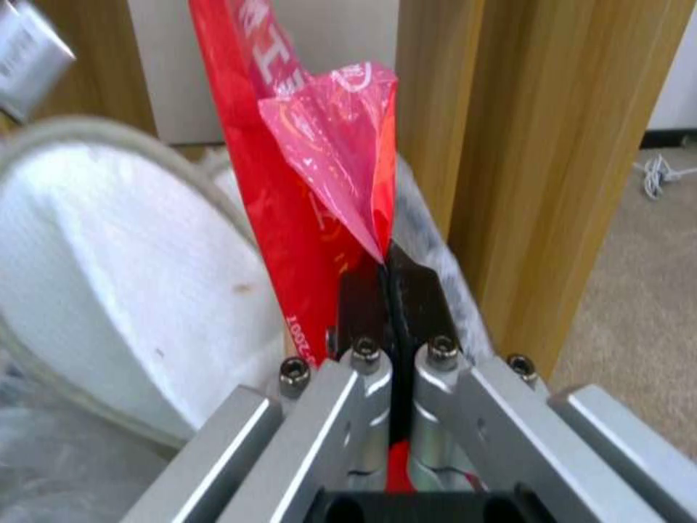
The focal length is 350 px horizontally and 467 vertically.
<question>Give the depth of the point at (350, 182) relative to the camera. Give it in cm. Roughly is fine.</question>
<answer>13 centimetres</answer>
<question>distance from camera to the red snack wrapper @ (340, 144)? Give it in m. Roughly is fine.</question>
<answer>0.13 metres</answer>
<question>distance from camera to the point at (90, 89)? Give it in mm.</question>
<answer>568 millimetres</answer>
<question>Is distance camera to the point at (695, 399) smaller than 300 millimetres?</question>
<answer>no</answer>
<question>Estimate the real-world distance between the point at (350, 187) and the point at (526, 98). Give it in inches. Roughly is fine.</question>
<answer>19 inches</answer>
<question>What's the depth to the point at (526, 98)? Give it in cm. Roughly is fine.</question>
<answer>50 centimetres</answer>
